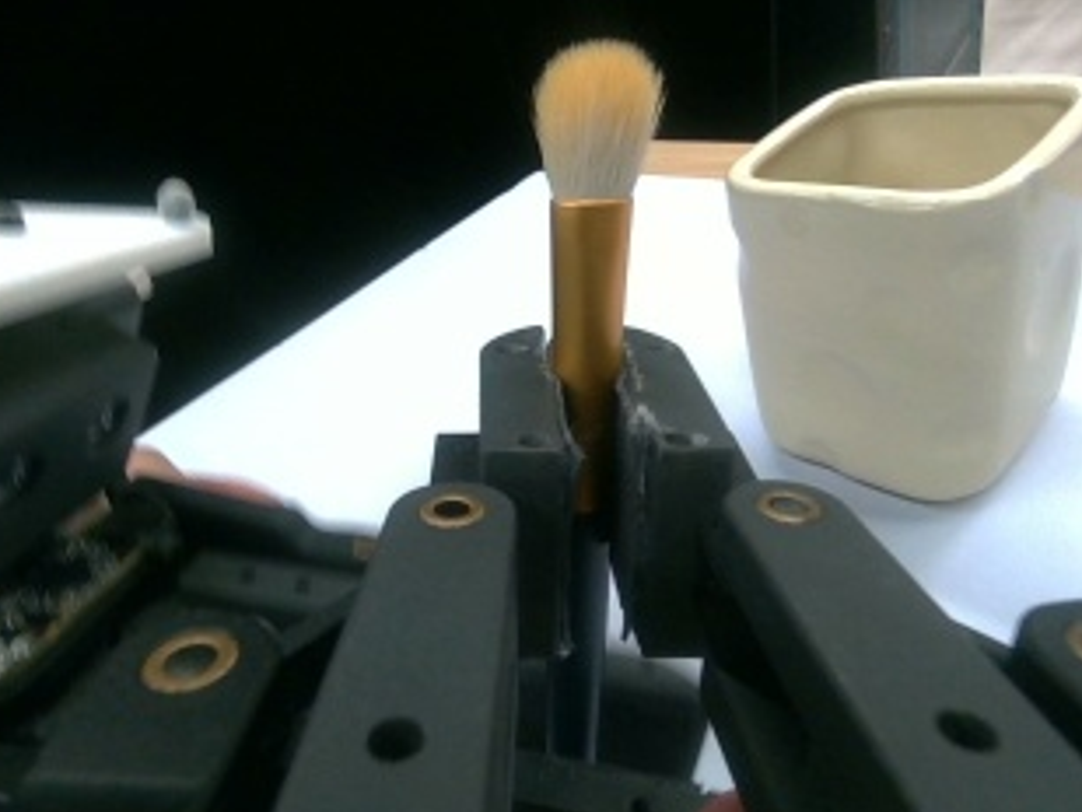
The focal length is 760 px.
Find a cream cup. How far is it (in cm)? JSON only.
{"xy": [912, 274], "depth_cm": 19.3}
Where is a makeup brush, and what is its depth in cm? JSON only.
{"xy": [590, 260], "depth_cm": 9.8}
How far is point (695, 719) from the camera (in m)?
0.106
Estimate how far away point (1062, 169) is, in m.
0.187
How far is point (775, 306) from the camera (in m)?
0.233
